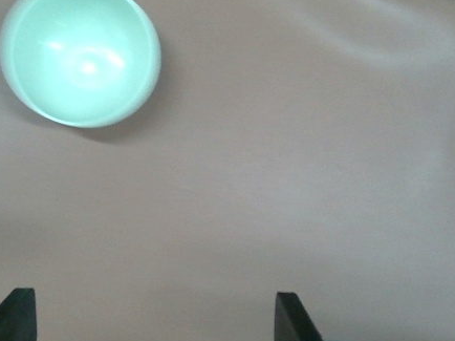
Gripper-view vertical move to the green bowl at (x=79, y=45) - Up.
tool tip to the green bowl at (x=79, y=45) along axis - 26.2 centimetres.
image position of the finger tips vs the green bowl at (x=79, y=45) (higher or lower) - Lower.
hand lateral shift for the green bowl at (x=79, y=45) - 9.4 centimetres to the left.
